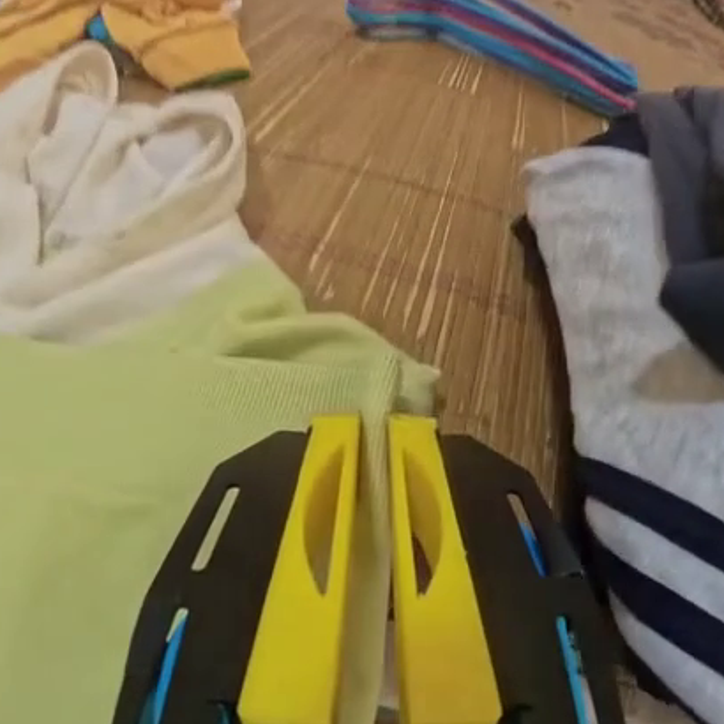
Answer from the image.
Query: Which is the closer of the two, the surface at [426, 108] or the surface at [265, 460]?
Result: The surface at [265, 460]
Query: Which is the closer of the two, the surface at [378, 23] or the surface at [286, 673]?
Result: The surface at [286, 673]
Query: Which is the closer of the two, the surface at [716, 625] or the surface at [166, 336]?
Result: The surface at [716, 625]
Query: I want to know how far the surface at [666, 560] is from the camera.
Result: 11.5 cm
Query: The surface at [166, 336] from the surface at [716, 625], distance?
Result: 24.1 cm
